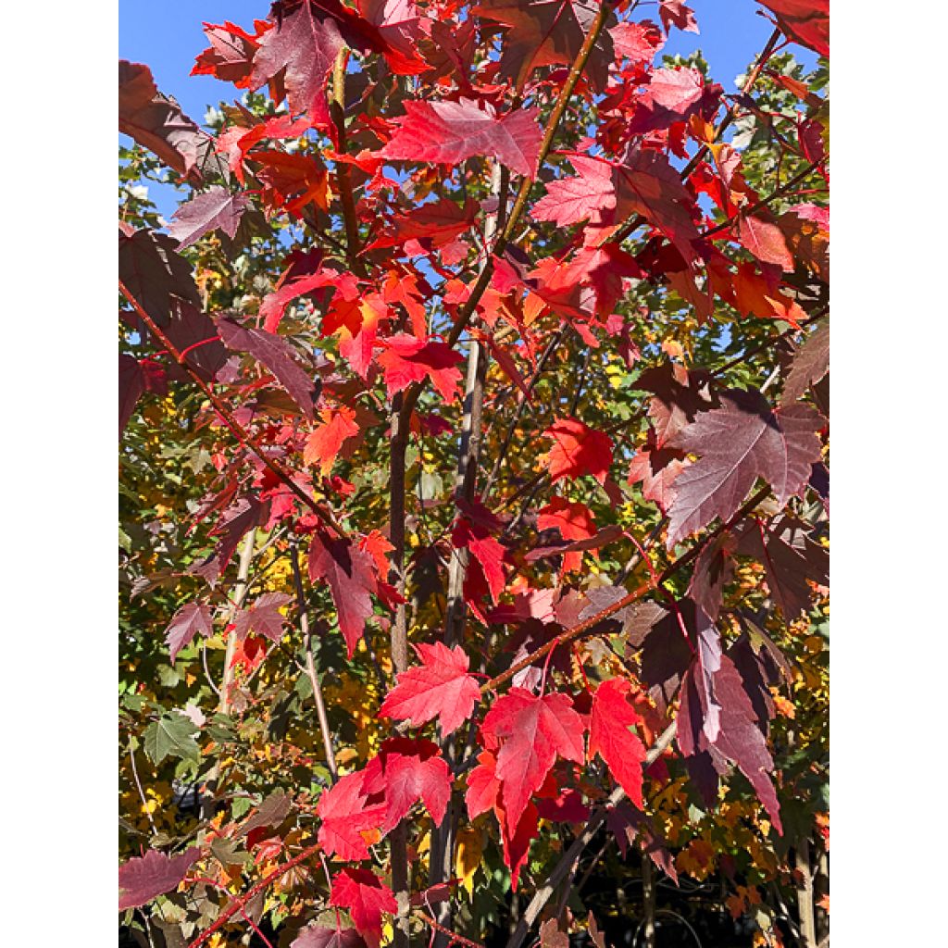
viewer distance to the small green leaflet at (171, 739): 120.8 cm
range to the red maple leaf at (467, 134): 59.5 cm
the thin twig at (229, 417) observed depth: 69.7 cm
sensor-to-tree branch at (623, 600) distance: 68.3 cm
